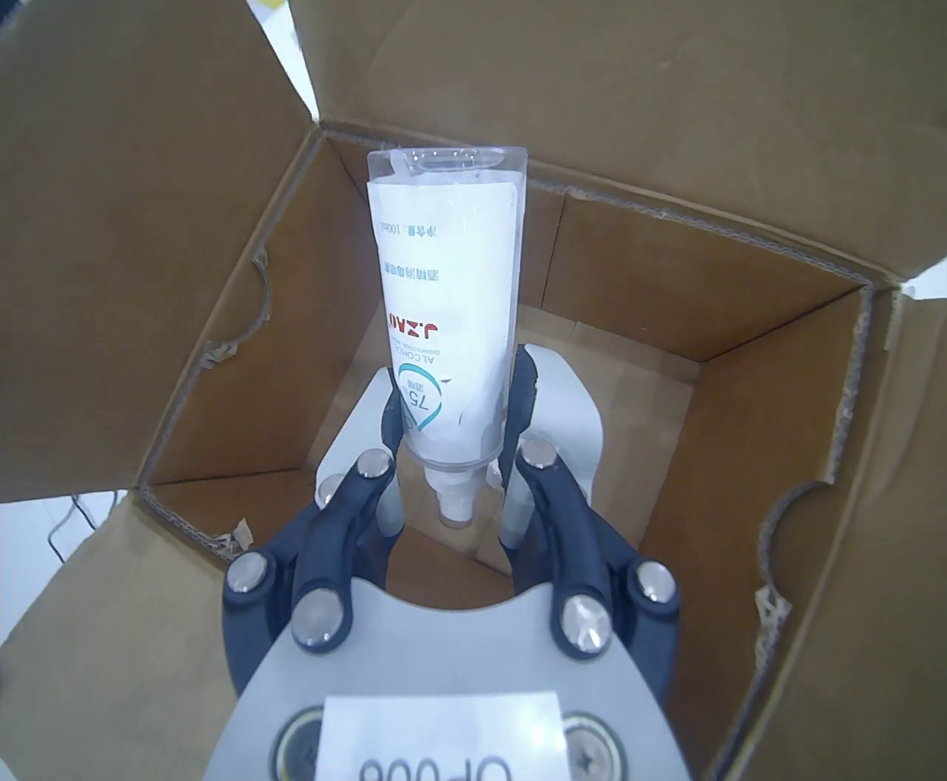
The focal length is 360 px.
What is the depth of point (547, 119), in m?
0.158
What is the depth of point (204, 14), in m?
0.121
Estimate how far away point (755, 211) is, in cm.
15.3
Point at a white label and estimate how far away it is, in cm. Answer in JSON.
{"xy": [445, 282], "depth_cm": 9.2}
